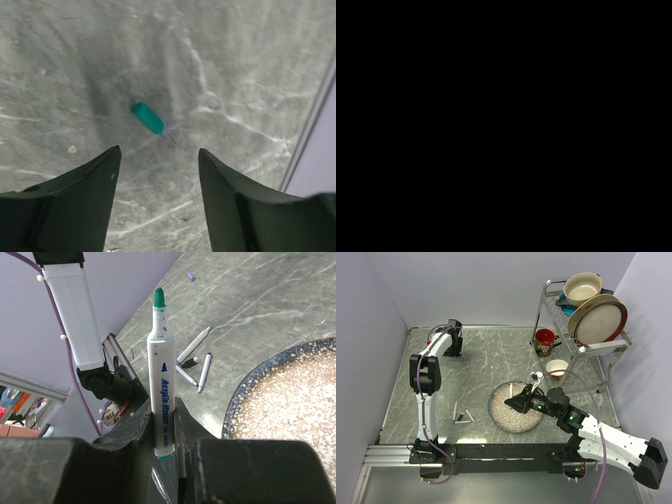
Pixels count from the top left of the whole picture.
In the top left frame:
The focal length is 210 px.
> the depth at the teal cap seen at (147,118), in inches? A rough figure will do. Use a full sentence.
The teal cap seen at (147,118) appears at a camera distance of 6in.
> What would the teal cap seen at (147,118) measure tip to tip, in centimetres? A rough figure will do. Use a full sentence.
The maximum extent of the teal cap seen at (147,118) is roughly 3cm.
